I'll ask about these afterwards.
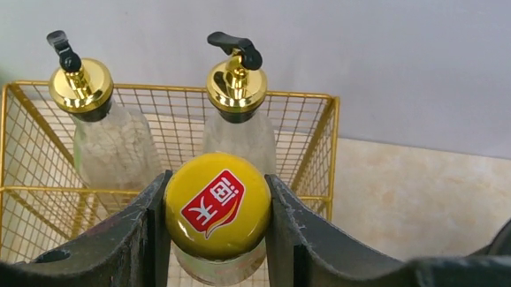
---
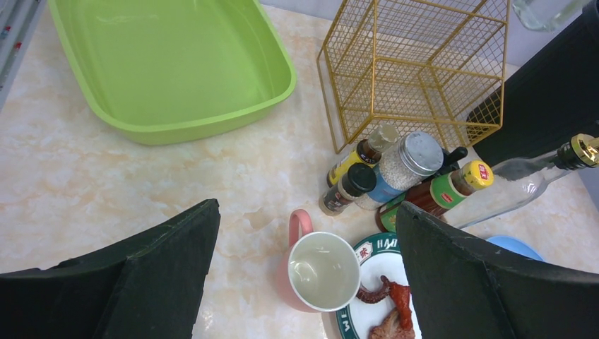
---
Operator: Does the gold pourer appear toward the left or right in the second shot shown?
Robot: right
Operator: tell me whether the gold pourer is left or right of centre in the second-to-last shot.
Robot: left
